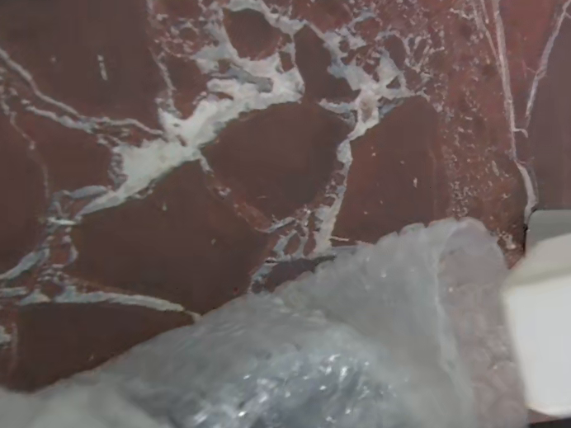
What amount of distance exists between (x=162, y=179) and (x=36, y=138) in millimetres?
43

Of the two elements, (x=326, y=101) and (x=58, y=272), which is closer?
(x=58, y=272)

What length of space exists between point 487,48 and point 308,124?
15.6cm

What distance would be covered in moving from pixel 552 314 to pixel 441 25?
26.5cm

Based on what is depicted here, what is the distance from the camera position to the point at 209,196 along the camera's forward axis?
23.4 centimetres

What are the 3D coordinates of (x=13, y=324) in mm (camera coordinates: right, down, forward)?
(-85, 35, 192)

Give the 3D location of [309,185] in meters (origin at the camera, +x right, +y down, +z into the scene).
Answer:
(0.013, -0.011, 0.261)

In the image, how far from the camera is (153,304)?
21.6 cm

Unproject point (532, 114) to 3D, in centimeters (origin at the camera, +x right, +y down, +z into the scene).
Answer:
(17.3, -6.4, 37.1)

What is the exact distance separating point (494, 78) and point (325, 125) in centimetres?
14.6

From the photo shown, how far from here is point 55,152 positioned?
205 mm

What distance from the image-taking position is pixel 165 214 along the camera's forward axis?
0.733 ft

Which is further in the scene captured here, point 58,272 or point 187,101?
point 187,101

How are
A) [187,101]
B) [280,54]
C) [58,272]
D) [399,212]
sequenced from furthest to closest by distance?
[399,212] > [280,54] > [187,101] > [58,272]

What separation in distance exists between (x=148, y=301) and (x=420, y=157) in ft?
0.542

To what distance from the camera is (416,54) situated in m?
0.310

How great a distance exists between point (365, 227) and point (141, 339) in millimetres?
119

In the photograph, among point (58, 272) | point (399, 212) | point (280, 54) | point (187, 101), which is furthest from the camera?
point (399, 212)

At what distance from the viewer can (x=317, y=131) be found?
267 millimetres

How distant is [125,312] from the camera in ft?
0.693

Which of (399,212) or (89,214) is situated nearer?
(89,214)

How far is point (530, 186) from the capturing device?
0.364m

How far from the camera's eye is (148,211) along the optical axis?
219mm
